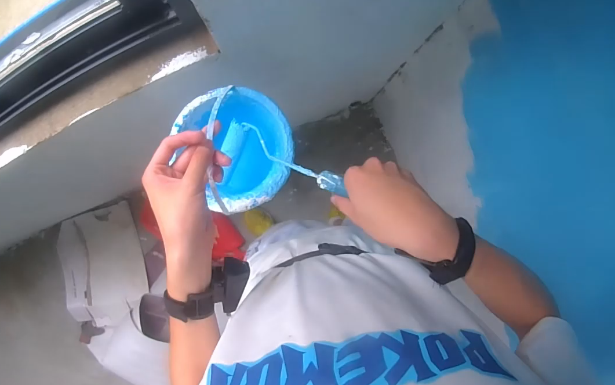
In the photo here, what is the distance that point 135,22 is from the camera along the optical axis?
0.461m

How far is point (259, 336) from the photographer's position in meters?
0.329

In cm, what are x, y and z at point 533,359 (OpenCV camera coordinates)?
(23.5, 17.6, 28.5)

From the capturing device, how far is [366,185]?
1.208 ft

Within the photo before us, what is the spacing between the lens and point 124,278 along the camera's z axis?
1.651 m

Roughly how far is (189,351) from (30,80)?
0.521 m

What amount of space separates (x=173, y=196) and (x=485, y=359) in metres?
0.336

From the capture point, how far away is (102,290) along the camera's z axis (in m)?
1.646

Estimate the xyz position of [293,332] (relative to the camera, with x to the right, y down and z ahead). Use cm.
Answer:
(-1.2, 13.1, 31.6)

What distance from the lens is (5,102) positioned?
18.07 inches

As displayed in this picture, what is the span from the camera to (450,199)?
124.3 cm

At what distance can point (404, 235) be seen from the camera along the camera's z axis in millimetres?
337

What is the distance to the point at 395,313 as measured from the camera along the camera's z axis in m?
0.332

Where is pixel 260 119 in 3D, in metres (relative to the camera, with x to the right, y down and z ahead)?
(-0.070, -0.111, 0.527)

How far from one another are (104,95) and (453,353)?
60.2cm
